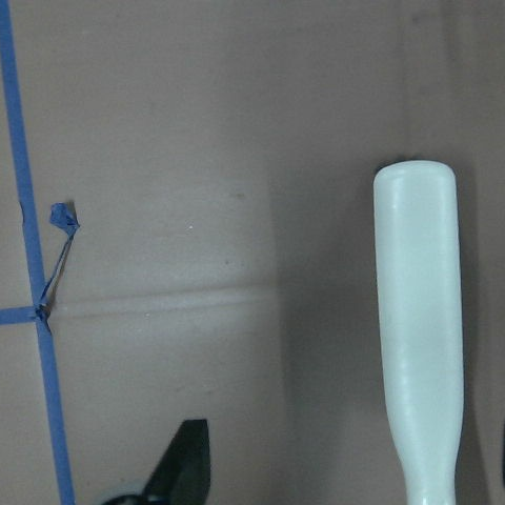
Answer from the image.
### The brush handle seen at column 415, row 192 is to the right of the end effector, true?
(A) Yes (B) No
(A)

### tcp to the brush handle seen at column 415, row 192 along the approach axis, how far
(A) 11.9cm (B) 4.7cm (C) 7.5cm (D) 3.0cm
(C)

